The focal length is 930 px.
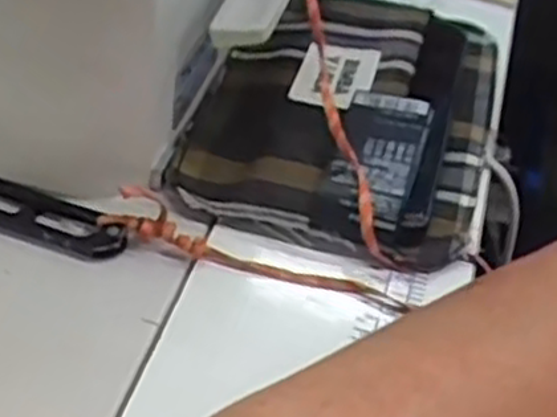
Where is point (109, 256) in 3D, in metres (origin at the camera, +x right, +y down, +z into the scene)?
(-0.064, 0.018, 0.354)

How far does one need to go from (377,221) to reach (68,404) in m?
0.138

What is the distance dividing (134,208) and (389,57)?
0.515ft

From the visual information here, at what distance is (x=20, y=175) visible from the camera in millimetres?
373

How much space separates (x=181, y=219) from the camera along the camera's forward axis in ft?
1.239

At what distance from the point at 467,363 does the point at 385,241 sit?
115 mm

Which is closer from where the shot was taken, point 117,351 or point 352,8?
point 117,351

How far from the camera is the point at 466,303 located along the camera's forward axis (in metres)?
0.287

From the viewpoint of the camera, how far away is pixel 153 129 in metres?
0.380

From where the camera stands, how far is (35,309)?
1.118ft

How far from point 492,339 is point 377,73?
8.03 inches

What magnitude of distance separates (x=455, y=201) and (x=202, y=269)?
0.119 m

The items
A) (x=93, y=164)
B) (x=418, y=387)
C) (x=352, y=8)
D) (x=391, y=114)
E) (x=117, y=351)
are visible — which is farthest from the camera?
(x=352, y=8)

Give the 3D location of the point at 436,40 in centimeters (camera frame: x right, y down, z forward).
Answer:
(8.2, -8.6, 48.0)

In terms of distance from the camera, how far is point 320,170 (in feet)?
1.257

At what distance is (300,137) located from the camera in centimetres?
39.7

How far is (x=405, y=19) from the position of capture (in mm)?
488

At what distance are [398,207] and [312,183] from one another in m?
0.037

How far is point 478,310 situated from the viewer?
27.9cm

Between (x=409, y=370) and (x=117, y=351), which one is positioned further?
(x=117, y=351)

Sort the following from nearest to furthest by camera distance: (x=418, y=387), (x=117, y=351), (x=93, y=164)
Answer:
(x=418, y=387) < (x=117, y=351) < (x=93, y=164)

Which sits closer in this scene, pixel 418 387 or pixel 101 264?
pixel 418 387

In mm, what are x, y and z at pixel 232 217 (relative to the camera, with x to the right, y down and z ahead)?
(-18, 4, 373)
